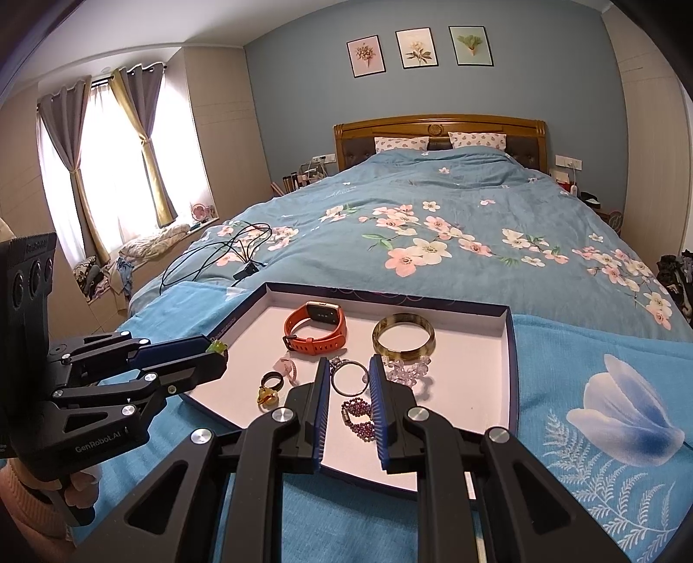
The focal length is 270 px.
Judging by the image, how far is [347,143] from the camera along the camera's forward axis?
6.766ft

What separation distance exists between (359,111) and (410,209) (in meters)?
1.798

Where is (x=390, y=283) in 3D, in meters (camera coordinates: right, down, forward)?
(0.075, -0.029, 0.470)

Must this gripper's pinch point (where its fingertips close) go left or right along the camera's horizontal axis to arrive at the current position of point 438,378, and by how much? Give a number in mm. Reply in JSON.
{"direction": "right", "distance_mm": 77}

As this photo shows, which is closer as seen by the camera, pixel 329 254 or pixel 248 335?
pixel 248 335

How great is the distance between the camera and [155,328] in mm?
354

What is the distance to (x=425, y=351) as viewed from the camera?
0.236 meters

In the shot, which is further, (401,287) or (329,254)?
(329,254)

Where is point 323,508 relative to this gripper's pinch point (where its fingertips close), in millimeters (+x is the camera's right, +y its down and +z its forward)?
(-18, 103, 8)

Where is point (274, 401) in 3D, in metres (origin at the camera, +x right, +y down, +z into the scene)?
(-0.065, 0.090, 0.217)

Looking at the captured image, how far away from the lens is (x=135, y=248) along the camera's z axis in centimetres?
160.2

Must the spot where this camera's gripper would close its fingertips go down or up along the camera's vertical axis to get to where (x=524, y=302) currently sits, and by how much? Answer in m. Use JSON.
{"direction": "up", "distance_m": 0.033}

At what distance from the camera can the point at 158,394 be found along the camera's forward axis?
0.104m

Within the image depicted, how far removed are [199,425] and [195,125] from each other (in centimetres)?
258.8

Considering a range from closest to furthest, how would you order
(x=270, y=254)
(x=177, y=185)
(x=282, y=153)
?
1. (x=270, y=254)
2. (x=177, y=185)
3. (x=282, y=153)

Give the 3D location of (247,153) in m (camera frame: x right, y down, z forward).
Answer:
(-1.052, -1.531, 2.345)

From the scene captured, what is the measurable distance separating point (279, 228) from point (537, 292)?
0.896m

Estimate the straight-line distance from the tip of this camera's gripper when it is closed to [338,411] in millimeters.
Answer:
93

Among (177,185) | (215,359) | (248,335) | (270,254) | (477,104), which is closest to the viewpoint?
(215,359)

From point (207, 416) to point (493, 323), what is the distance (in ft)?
0.961

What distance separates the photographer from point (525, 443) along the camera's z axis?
0.143 metres

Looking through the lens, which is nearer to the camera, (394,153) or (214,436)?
(214,436)

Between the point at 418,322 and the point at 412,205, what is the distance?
0.624 metres

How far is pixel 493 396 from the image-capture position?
7.31 inches

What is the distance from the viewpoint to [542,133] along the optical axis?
4.226 ft

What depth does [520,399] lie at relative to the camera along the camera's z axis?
174 millimetres

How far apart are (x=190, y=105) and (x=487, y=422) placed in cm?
279.0
